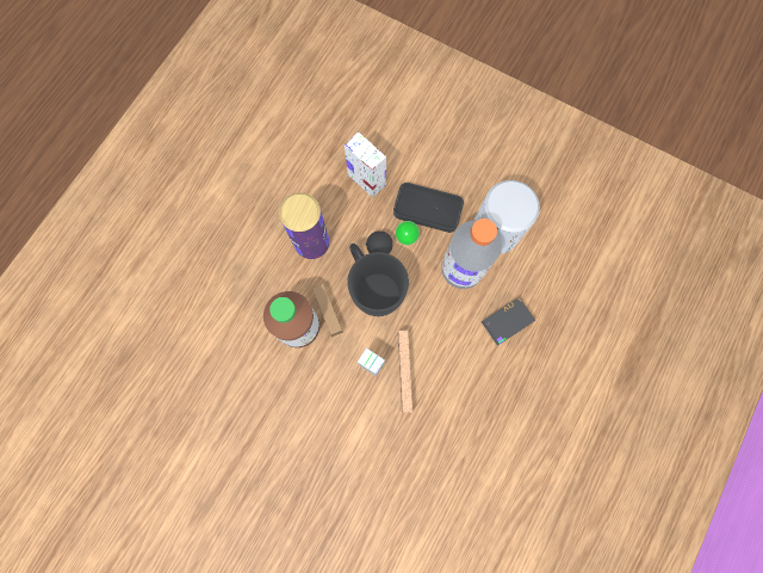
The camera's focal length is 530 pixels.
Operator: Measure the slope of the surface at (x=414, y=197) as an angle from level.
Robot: 0 degrees
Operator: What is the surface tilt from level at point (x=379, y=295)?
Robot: 0 degrees
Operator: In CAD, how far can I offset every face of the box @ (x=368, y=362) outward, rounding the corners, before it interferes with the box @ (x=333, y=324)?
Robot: 4.6 cm
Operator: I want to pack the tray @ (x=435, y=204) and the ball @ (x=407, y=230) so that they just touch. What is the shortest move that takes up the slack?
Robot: 0.6 cm
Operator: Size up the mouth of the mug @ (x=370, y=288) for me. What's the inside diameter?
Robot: 7.6 cm
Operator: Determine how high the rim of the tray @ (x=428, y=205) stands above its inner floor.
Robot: 1.3 cm
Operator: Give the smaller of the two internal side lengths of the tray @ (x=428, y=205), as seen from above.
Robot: 5.2 cm
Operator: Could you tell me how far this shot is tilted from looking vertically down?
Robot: 13 degrees
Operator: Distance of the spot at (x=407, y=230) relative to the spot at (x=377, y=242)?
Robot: 4.8 cm
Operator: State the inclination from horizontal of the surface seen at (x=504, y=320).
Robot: 0 degrees
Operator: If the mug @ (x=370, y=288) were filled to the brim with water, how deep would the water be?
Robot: 7.7 cm
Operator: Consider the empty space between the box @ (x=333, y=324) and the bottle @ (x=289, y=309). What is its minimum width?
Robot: 0.8 cm
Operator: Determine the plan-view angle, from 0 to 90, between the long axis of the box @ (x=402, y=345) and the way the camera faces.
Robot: 4 degrees
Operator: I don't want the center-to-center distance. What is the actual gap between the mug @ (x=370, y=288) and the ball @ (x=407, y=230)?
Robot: 4.4 cm
